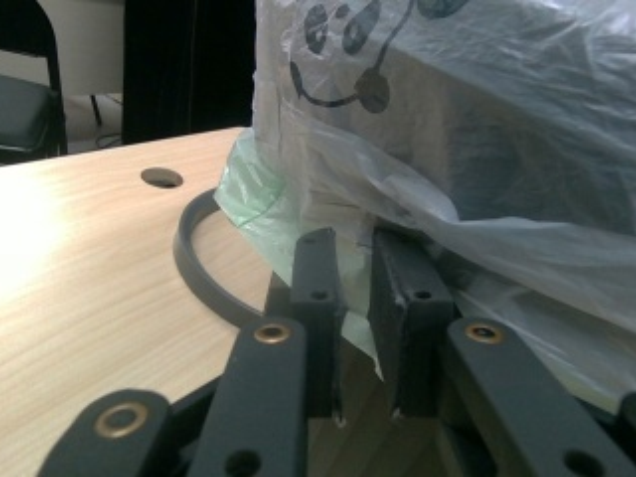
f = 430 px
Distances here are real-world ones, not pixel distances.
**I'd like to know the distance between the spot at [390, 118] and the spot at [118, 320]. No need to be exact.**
12 inches.

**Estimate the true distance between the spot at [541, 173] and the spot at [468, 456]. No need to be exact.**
2 inches.

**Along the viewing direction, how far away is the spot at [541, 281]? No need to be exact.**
3 inches.

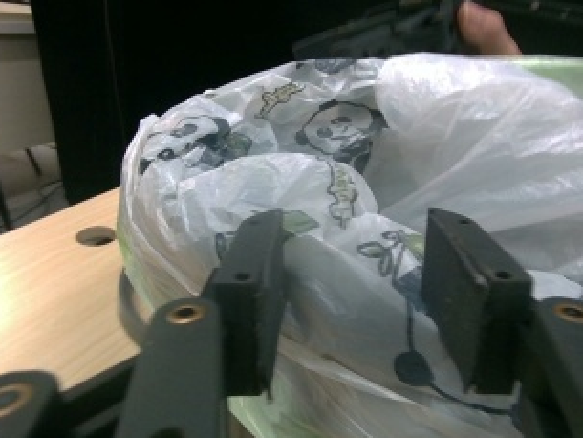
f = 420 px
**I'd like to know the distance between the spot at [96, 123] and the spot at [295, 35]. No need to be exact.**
31 inches.

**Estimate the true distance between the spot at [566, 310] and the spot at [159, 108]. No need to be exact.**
67 inches.

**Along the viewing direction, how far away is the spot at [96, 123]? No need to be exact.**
60 inches.

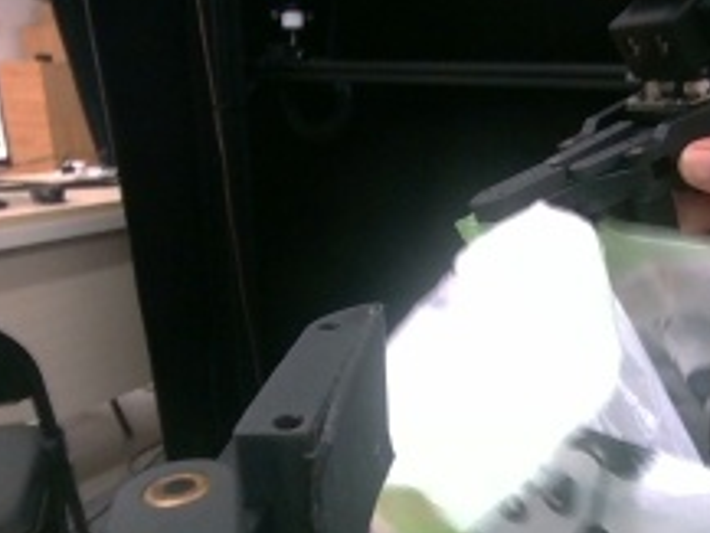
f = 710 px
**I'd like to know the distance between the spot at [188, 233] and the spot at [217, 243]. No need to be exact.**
3 inches.

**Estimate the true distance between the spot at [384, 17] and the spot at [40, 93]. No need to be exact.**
116 inches.

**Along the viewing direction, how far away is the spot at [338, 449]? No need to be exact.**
3 inches.

